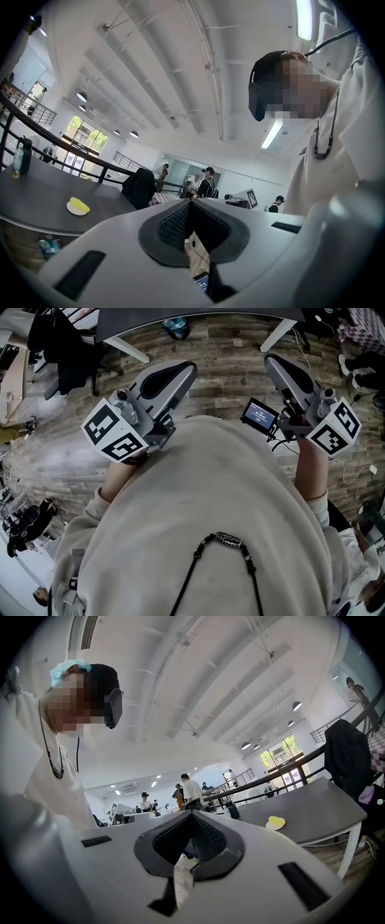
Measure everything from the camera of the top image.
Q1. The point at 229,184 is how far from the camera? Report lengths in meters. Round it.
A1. Its depth is about 3.08 m.

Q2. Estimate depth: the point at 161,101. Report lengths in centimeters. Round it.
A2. The depth is 272 cm.

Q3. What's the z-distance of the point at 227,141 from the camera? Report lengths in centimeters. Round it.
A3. It's roughly 340 cm from the lens.

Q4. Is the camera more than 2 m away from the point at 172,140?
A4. Yes.

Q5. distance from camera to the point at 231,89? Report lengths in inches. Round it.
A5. About 66 in.

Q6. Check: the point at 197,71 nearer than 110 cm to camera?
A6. No.

